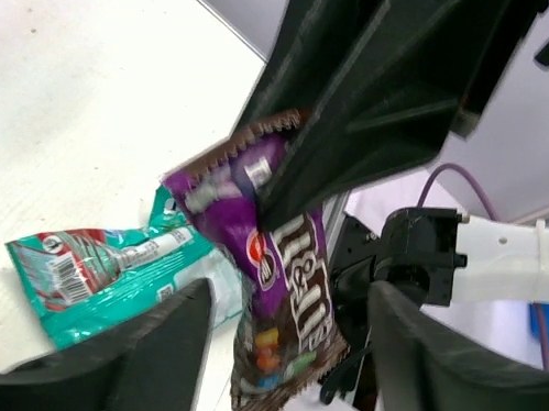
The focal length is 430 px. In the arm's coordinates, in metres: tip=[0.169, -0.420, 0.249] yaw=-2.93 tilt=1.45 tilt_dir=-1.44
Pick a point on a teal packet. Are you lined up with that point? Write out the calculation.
Teal packet: pixel (88, 278)
Going straight down, the gripper lands at: (288, 290)
Gap right in the image ≈ -0.040 m
Gap up in the image ≈ 0.064 m
Image right, in the arm's axes = (cos(yaw), sin(yaw)) = (cos(-2.93), sin(-2.93)) = (-0.978, -0.210)
Image up, in the arm's axes = (-sin(yaw), cos(yaw)) = (0.210, -0.978)
Move = gap right × image right + gap up × image up = -0.040 × (-0.978, -0.210) + 0.064 × (0.210, -0.978) = (0.053, -0.054) m
Goal = tip + move = (0.169, -0.420) + (0.053, -0.054) = (0.222, -0.474) m
Distance to move = √(0.053² + (-0.054)²) = 0.076 m
Lined up (within 0.02 m)? 0.076 ≥ 0.02, so no
